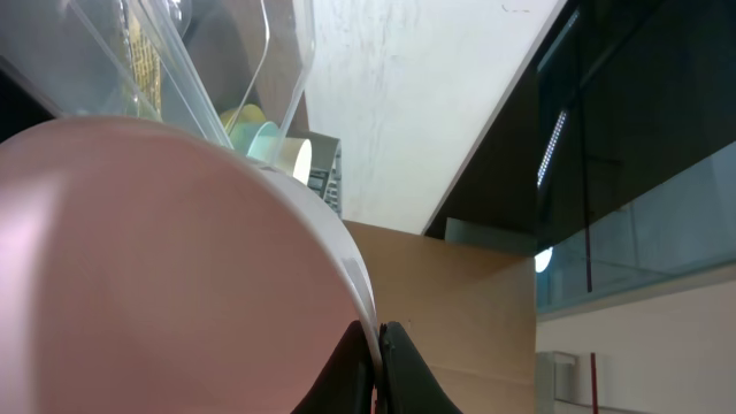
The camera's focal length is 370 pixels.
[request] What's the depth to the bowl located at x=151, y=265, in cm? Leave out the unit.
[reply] 13.3
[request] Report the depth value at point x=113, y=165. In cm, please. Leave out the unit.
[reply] 11.1
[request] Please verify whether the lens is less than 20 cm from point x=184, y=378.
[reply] yes
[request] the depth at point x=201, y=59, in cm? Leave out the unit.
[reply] 26.8
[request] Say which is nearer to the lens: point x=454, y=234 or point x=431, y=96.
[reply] point x=431, y=96
